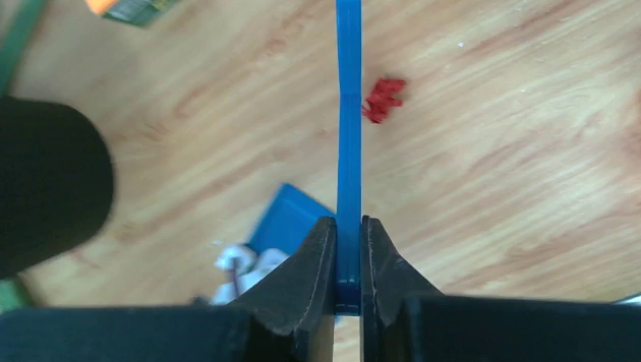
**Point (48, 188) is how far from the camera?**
It's about 44.6 centimeters away.

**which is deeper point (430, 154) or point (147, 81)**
Probably point (147, 81).

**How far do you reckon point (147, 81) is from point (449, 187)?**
I'd say 35.1 centimeters.

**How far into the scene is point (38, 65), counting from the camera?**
It's roughly 54.9 centimeters from the lens.

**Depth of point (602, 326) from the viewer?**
Roughly 3.1 centimeters.

